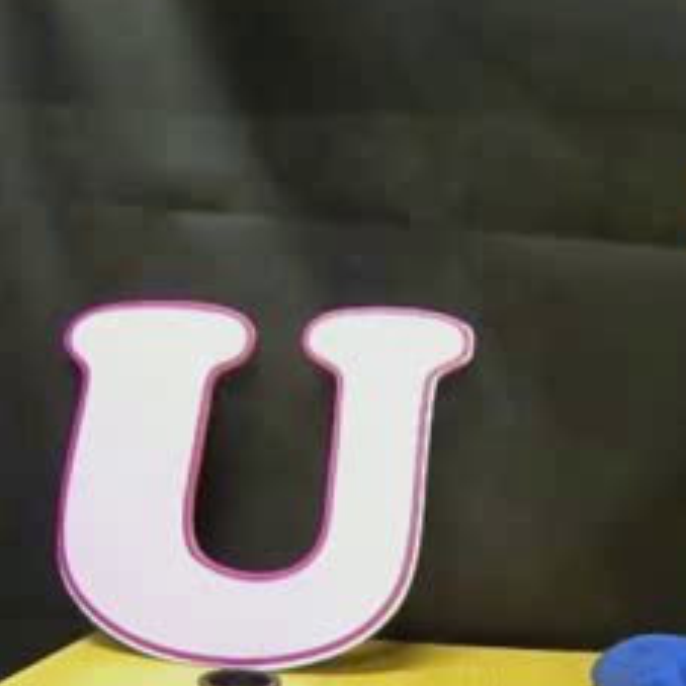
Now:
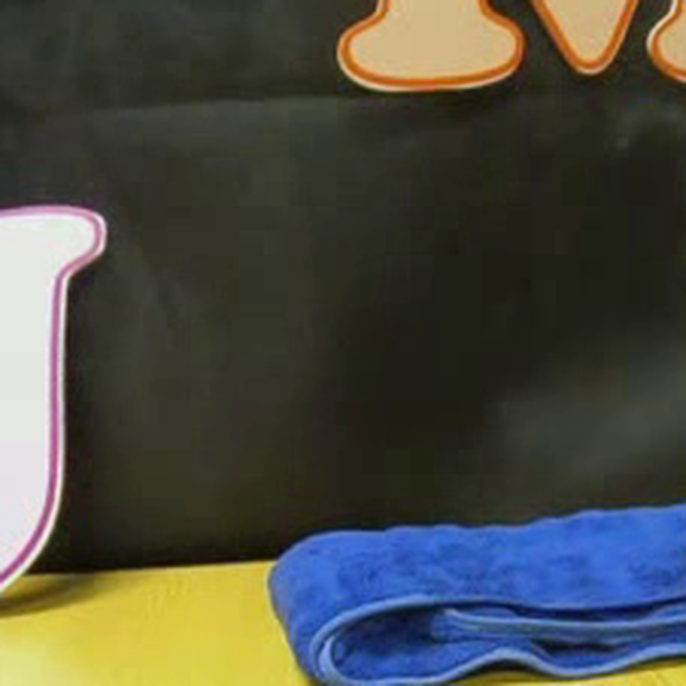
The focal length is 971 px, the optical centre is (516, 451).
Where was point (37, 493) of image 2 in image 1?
[392, 568]
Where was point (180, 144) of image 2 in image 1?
[549, 271]
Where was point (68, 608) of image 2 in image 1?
[408, 673]
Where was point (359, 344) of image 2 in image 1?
out of view
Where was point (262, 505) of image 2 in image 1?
[584, 601]
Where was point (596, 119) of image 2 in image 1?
out of view
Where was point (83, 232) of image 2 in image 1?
[453, 339]
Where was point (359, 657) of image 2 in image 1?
out of view
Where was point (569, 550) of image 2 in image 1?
out of view
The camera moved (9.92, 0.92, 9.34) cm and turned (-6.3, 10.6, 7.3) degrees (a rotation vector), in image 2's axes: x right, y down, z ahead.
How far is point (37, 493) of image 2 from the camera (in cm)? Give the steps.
Match in image 1: (392, 568)
Lens distortion: too large to triangulate
Depth ≈ 57.9 cm
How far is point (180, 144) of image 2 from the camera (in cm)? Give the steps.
Match in image 1: (549, 271)
Lens distortion: too large to triangulate
Depth ≈ 59.7 cm
